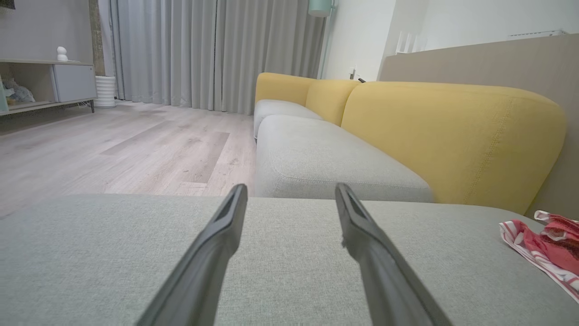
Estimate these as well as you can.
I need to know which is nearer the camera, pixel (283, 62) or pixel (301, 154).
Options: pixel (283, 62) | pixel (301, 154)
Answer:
pixel (301, 154)
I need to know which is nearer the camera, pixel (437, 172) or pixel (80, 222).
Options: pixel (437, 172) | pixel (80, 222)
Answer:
pixel (80, 222)
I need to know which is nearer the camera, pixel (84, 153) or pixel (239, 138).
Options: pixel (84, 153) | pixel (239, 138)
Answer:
pixel (84, 153)
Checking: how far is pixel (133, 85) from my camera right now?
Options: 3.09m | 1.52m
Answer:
3.09m
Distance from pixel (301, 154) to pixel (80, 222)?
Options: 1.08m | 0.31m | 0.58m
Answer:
0.58m
